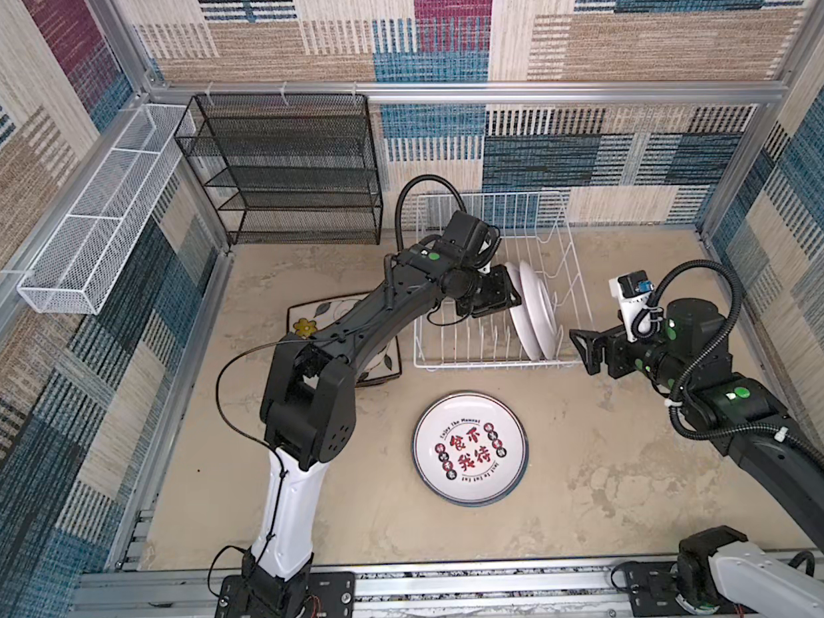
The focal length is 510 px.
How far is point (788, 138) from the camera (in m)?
0.973
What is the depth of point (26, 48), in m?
0.690
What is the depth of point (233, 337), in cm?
105.0
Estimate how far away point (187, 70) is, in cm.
93.1
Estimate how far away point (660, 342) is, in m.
0.674
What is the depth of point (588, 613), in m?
0.743
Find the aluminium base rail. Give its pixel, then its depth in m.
(552, 615), 0.741 m
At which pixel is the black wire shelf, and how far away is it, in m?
(276, 167), 1.112 m
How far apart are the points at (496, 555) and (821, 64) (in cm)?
99.6
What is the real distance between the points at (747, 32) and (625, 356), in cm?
64.4
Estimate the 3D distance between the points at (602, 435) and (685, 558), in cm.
26.0
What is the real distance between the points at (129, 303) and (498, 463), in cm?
71.3
